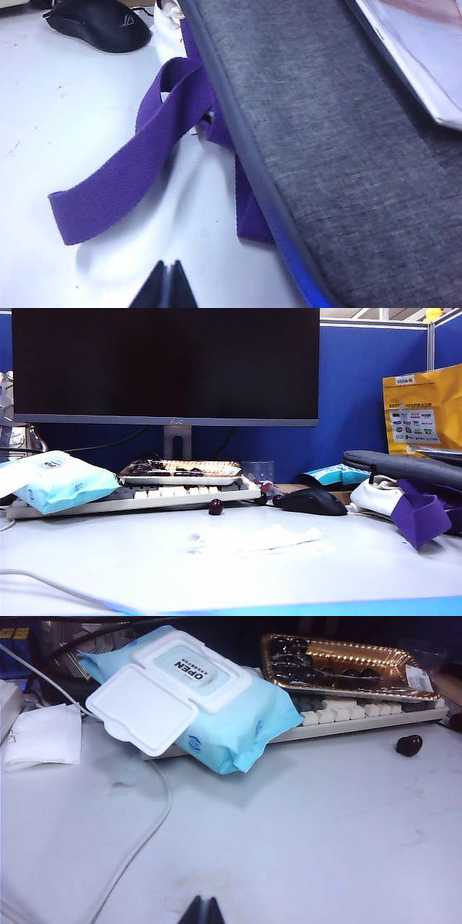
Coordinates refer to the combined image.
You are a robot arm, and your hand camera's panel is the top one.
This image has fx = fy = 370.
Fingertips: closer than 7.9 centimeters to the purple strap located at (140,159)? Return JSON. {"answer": false}
